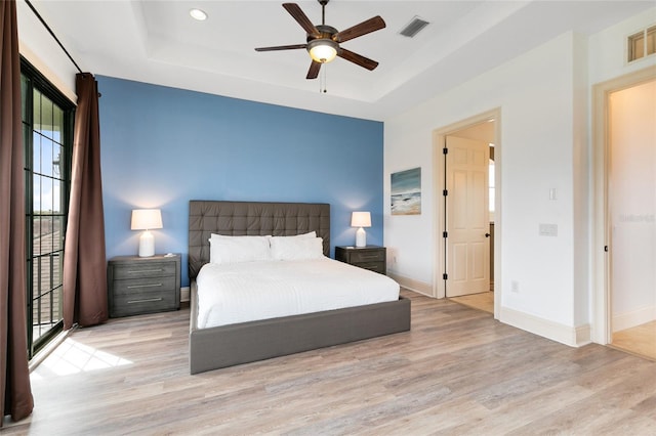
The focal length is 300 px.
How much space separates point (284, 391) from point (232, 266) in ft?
6.31

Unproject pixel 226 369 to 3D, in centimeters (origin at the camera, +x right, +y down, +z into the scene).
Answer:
(-81, 121, 238)

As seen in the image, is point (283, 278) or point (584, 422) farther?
point (283, 278)

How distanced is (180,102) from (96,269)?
96.0 inches

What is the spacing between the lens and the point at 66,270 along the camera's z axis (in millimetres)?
3090

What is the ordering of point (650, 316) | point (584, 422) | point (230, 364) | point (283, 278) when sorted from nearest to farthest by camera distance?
1. point (584, 422)
2. point (230, 364)
3. point (283, 278)
4. point (650, 316)

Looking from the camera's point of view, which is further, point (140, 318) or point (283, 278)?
point (140, 318)

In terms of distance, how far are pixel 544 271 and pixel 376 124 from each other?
12.1ft

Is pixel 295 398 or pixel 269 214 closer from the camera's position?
pixel 295 398

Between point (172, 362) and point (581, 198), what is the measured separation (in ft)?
13.2

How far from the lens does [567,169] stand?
2.90 m

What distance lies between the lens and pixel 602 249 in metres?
2.88

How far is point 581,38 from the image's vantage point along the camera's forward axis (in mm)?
2908

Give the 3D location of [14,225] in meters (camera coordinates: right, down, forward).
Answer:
(-1.83, 0.05, 1.75)

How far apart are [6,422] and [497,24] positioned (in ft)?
15.3

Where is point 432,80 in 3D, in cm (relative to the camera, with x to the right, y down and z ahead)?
(136, -180, 391)

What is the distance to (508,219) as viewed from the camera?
3.47m

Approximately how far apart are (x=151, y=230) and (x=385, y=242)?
387 centimetres

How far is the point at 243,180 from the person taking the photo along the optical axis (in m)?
4.60

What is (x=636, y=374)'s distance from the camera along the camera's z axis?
7.60ft

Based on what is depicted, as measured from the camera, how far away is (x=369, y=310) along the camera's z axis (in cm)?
293

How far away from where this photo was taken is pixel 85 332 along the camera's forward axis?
312cm

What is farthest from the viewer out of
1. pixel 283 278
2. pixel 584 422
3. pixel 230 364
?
pixel 283 278
